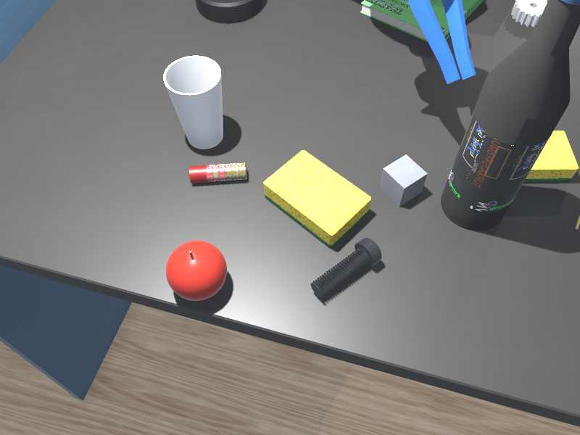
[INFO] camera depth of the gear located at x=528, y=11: 32.2 in.
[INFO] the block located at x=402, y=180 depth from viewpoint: 24.3 in.
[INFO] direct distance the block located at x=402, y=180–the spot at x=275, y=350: 34.0 in.
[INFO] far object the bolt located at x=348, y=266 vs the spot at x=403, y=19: The spot at x=403, y=19.
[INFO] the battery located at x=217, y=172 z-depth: 25.7 in.
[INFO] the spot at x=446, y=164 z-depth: 26.7 in.
